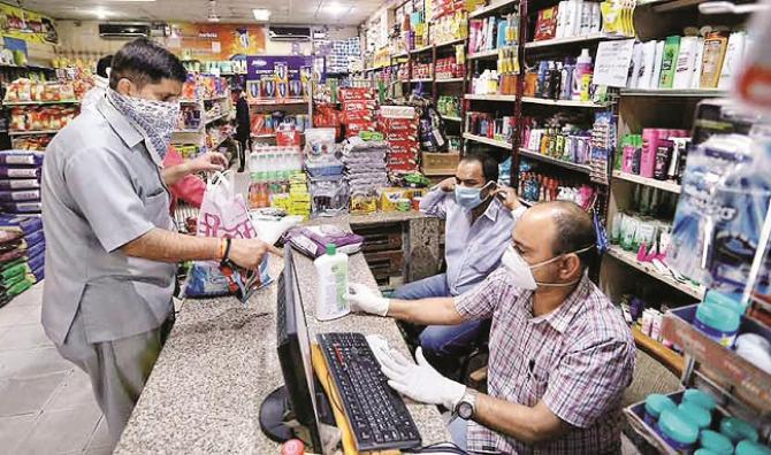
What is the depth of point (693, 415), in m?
0.908
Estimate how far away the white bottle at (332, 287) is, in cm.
192.1
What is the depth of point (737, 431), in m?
0.863
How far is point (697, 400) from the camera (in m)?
0.934
